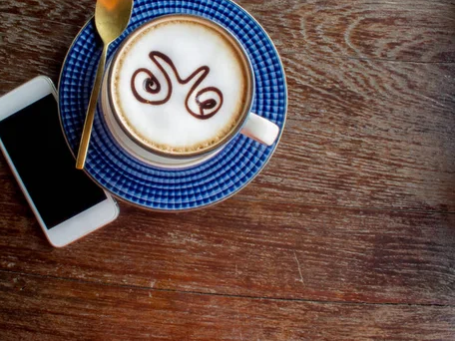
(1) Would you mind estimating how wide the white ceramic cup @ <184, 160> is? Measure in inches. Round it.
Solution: Looks like 4 inches.
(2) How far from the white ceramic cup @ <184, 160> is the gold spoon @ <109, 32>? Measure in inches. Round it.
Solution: 4 inches or so.
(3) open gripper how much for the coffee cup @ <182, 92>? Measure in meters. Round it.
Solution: It's about 0.11 meters across.
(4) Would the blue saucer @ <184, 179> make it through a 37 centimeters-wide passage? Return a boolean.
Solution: True
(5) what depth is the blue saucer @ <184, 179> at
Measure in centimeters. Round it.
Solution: 60 centimeters, roughly.
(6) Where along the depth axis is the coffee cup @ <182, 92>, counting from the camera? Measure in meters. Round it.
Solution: Maybe 0.56 meters.
